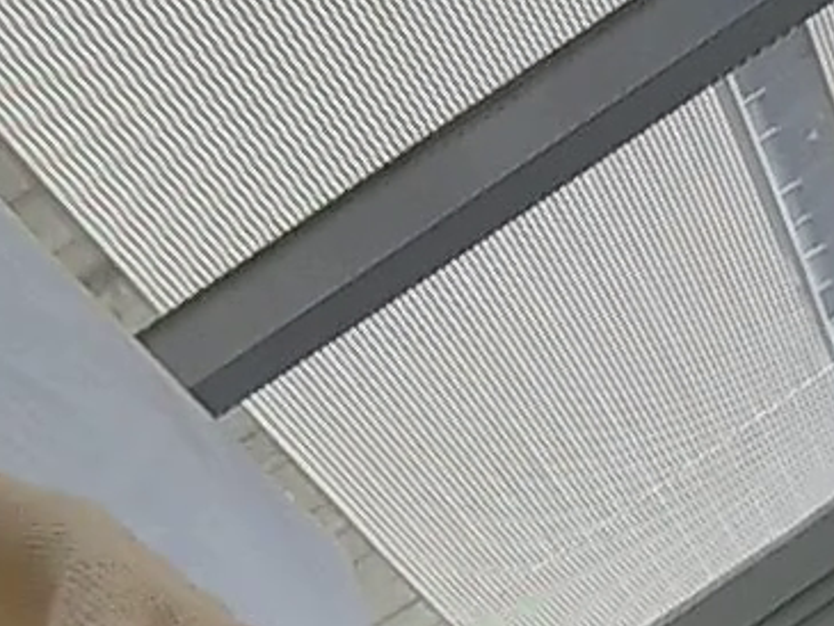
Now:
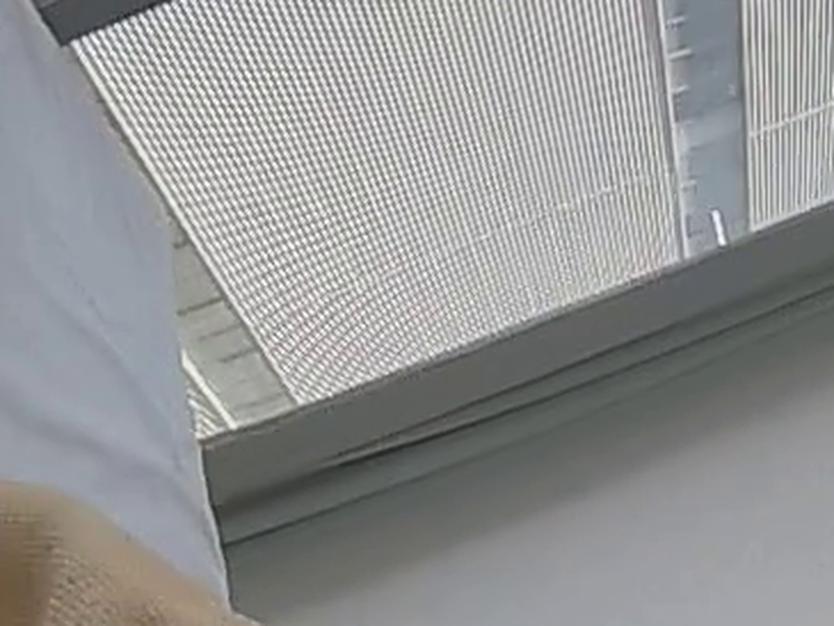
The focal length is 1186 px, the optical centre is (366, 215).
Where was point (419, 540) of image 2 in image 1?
out of view
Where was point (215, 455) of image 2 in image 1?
out of view
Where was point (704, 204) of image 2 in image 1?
out of view
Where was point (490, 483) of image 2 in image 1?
out of view
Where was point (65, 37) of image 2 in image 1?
[226, 396]
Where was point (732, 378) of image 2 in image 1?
out of view
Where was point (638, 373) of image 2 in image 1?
out of view
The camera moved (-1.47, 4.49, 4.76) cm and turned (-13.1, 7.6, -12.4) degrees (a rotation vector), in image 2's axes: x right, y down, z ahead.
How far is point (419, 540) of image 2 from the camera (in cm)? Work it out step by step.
In image 1: out of view, so can't triangulate
Depth ≈ 208.6 cm
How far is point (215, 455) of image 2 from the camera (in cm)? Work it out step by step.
In image 1: out of view, so can't triangulate
Depth ≈ 200.4 cm
